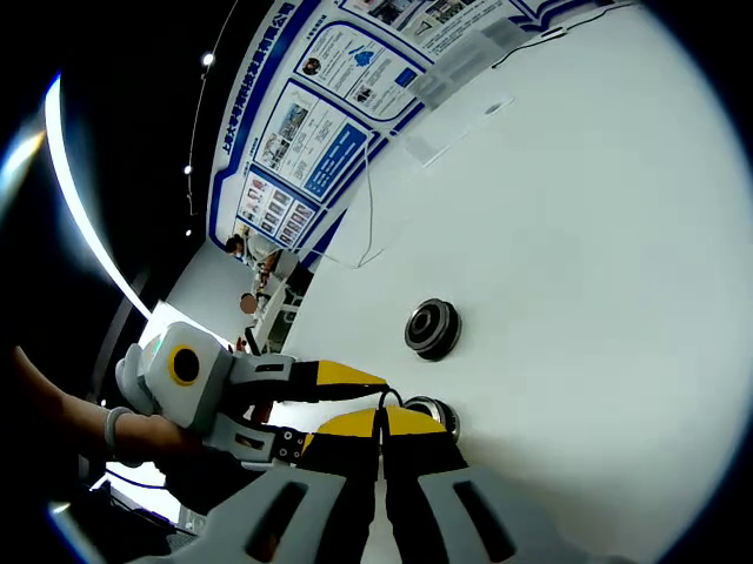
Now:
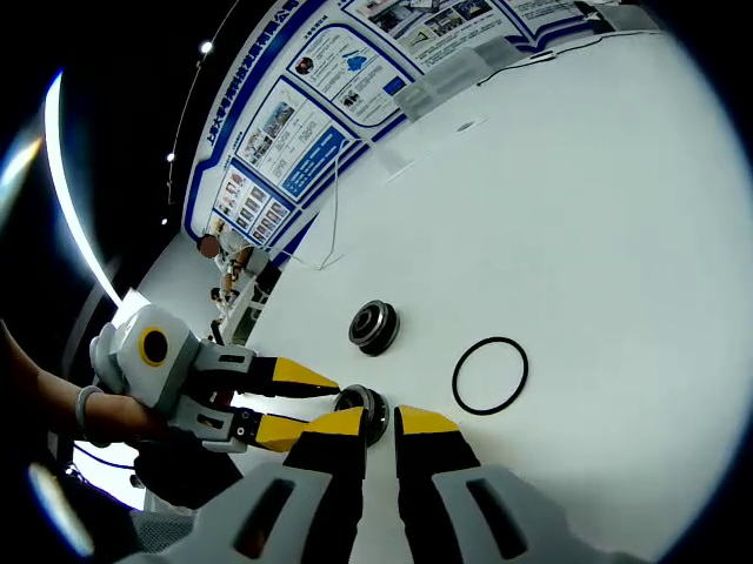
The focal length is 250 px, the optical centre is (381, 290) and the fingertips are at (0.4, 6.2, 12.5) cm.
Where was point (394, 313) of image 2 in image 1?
[455, 312]
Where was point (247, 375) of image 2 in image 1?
[288, 382]
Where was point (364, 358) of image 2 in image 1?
[424, 364]
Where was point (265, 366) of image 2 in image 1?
[306, 370]
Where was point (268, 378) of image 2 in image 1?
[311, 383]
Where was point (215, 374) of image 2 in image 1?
[253, 385]
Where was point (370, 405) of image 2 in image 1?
[441, 417]
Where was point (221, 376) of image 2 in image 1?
[259, 388]
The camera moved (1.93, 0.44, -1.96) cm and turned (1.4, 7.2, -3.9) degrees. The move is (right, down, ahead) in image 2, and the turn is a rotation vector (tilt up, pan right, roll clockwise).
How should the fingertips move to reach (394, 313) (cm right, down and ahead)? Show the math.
In image 1: (455, 312)
Lens distortion: too large to triangulate
Depth by eye ~ 19.6 cm
Right of the camera = (x - centre x) * depth / focal length = (394 - 381) * 19.6 / 250 = 1.0 cm
Down from the camera = (y - centre y) * depth / focal length = (313 - 290) * 19.6 / 250 = 1.8 cm
From the fingertips = (right, down, depth) - fingertips = (1.0, 1.8, 19.6) - (0.4, 6.2, 12.5) = (0.6, -4.4, 7.1) cm
Between the fingers? no
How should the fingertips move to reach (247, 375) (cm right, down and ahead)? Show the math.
In image 1: (288, 382)
Lens distortion: too large to triangulate
Depth by eye ~ 15.1 cm
Right of the camera ~ -9.4 cm
Down from the camera ~ 6.0 cm
From the fingertips = (right, down, depth) - fingertips = (-9.4, 6.0, 15.1) - (0.4, 6.2, 12.5) = (-9.8, -0.2, 2.6) cm
Between the fingers? no
